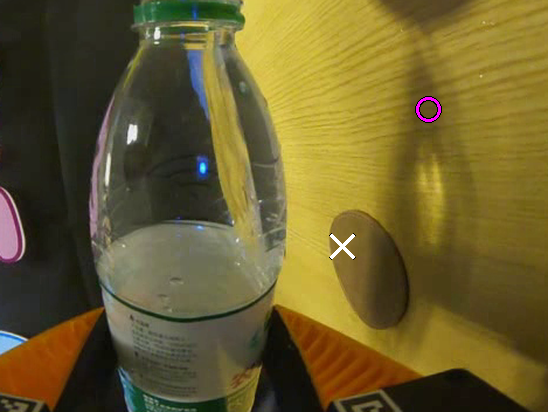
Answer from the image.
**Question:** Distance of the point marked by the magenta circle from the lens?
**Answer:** It's roughly 0.154 m from the lens.

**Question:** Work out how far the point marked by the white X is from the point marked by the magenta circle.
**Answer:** About 0.149 m.

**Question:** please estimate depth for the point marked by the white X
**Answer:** It's 0.278 m away.

